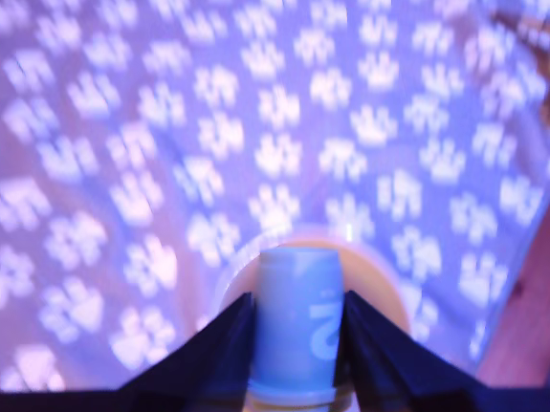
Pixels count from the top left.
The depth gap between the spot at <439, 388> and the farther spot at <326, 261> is 4.1cm.
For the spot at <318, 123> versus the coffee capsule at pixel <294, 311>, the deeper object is the spot at <318, 123>.
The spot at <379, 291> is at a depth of 19.0cm.
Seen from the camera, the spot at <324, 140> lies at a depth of 30.3cm.
